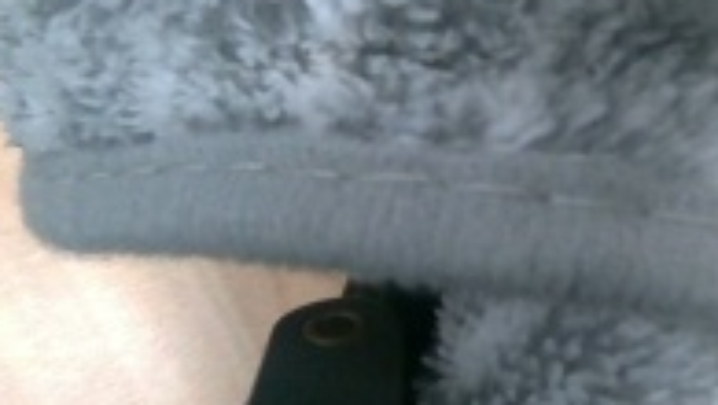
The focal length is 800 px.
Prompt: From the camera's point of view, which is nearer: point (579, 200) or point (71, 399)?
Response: point (579, 200)

